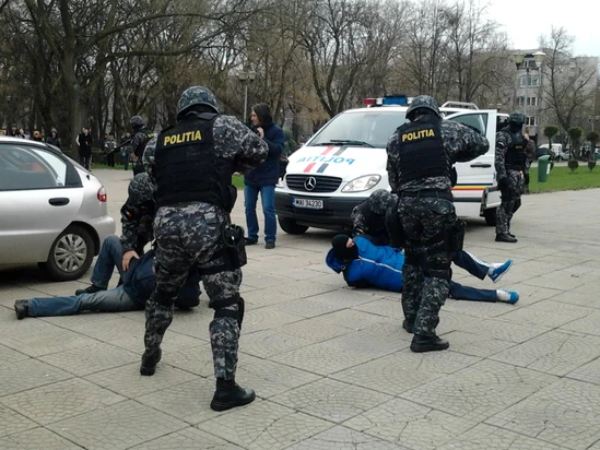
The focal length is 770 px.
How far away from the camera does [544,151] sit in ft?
97.1

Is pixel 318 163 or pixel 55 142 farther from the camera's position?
pixel 55 142

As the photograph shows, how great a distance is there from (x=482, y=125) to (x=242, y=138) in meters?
8.62

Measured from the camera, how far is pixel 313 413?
14.1ft

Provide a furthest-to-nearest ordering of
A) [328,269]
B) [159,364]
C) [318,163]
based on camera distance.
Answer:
[318,163], [328,269], [159,364]

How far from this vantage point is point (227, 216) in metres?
4.38

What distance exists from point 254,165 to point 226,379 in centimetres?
121

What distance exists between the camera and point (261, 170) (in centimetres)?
1009

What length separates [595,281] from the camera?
8367 mm

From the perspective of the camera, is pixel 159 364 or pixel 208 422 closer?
pixel 208 422

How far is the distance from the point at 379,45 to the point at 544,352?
42.8 m

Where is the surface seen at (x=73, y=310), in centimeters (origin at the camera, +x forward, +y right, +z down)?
(632, -185, 70)

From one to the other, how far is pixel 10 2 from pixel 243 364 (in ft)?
101

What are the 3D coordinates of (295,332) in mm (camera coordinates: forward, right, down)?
(6020, -34, 836)

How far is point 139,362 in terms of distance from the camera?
516cm

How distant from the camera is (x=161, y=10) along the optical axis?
98.0 ft

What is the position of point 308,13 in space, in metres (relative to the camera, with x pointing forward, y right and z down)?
(42.08, 0.47, -11.50)

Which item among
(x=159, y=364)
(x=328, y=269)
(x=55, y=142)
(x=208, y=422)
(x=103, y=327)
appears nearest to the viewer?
(x=208, y=422)

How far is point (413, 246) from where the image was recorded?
5.77 meters

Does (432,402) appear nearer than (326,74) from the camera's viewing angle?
Yes

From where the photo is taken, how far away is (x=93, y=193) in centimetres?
787

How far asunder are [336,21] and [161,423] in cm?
4281

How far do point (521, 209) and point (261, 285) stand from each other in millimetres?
10428
